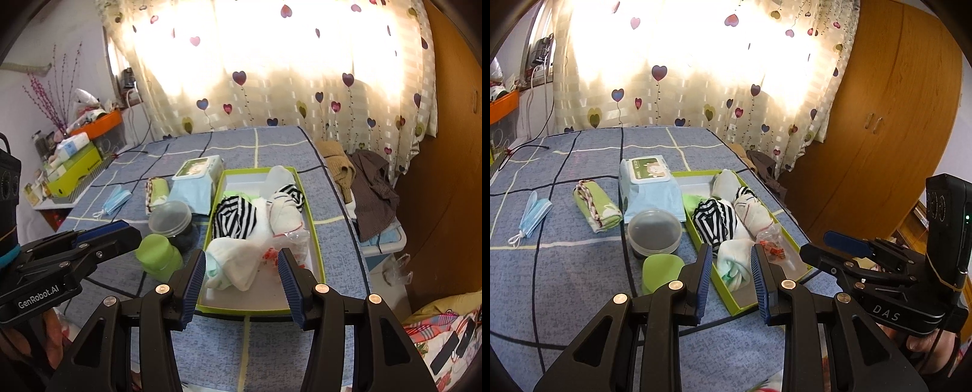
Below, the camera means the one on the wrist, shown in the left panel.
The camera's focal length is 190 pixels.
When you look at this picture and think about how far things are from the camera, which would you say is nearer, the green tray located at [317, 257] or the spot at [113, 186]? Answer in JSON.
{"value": "green tray located at [317, 257]"}
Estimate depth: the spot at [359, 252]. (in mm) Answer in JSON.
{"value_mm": 232}
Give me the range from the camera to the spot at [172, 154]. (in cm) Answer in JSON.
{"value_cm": 58.7}
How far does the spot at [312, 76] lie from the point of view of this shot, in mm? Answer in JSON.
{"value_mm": 535}
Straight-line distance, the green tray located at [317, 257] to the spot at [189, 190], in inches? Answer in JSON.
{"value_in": 9.1}
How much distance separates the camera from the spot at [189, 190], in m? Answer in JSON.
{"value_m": 0.313}
